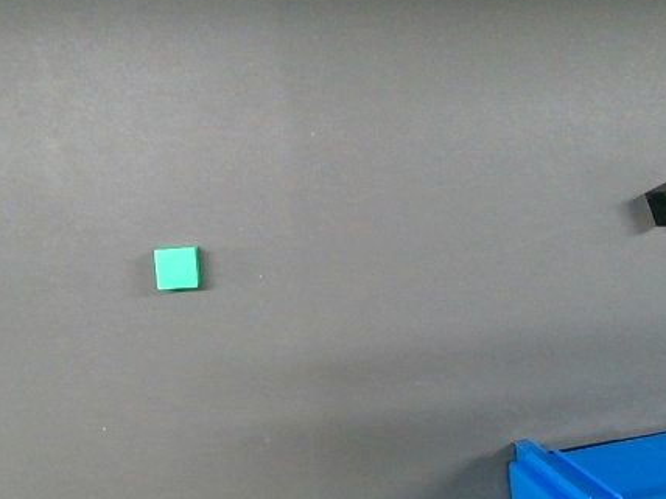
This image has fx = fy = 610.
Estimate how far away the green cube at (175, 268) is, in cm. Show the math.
Actual size ≈ 3.7 cm
Endpoints: (156, 270), (198, 267)
Size in the image = √((198 − 156)² + (270 − 267)²) = 42 px
Depth = focal length × actual size ÷ size in the image = 610 × 3.7 ÷ 42 = 53.7 cm
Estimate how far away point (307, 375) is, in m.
0.581
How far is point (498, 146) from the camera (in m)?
0.543
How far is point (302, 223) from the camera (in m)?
0.552
